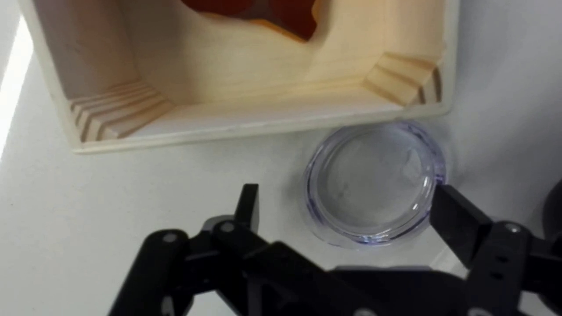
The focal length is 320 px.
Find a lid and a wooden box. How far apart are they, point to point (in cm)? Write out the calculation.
Lid: at (375, 171), depth ~ 18.5 cm
Wooden box: at (167, 76), depth ~ 16.2 cm
Offset in the image plane ~ 12.2 cm
Depth offset = 18.5 - 16.2 = 2.3 cm
Distance = sqrt(offset in the image plane**2 + depth offset**2) = sqrt(12.2**2 + 2.3**2) = 12.4 cm
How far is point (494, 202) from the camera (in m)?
0.194
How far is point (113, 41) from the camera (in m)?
0.140
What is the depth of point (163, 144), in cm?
11.2
